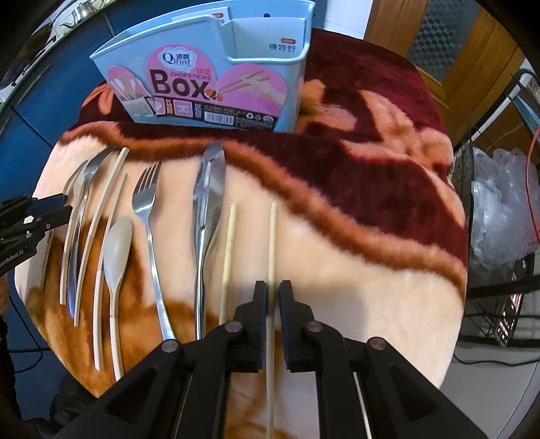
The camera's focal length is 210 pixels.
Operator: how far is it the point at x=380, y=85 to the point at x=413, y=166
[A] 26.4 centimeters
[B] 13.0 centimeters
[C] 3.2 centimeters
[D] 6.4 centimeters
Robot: B
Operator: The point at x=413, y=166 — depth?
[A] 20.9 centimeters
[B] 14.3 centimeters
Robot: B
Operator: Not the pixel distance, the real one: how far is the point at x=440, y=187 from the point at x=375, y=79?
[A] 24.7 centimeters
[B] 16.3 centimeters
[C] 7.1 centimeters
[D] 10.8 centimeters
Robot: B
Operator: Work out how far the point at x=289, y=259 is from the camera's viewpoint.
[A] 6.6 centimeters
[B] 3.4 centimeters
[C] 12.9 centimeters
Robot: C
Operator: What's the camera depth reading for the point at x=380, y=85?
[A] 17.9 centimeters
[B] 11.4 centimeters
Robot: A
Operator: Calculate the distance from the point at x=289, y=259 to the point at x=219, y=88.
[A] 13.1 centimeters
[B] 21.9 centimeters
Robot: A
